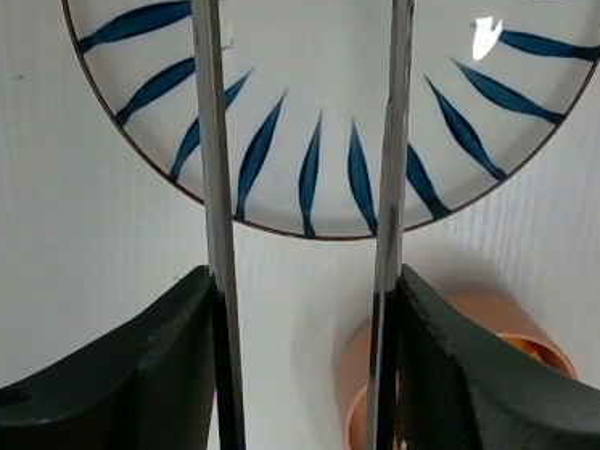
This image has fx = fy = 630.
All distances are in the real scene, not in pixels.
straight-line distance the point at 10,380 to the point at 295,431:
136 mm
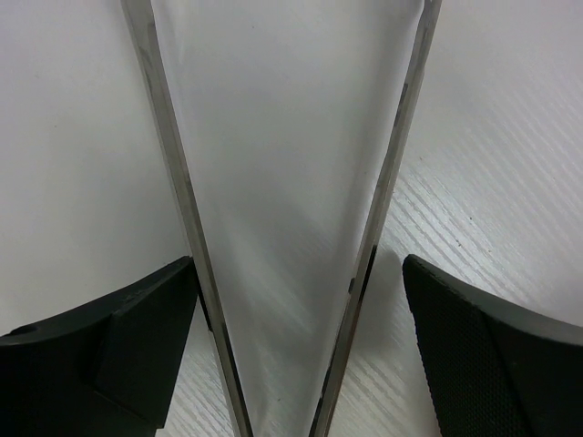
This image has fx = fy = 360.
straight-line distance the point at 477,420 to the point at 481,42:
145 mm
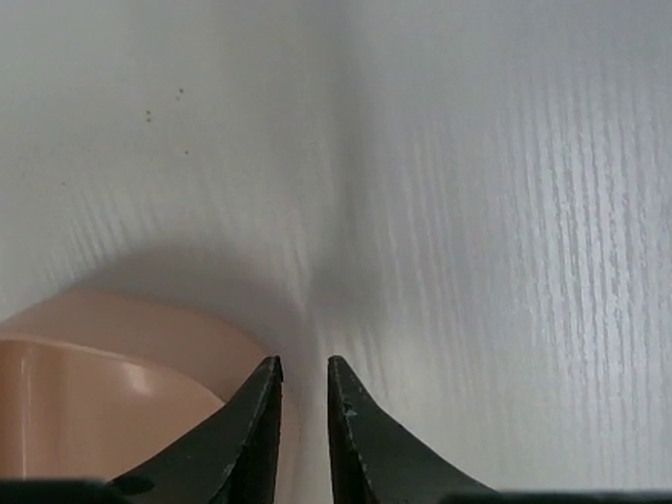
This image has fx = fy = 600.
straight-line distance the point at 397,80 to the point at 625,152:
60 mm
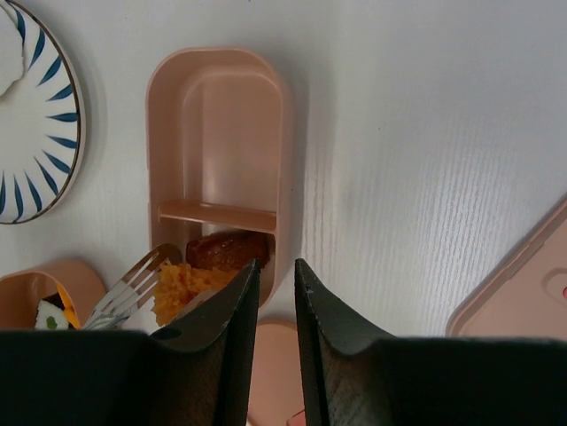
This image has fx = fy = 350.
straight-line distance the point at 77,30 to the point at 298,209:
242 mm
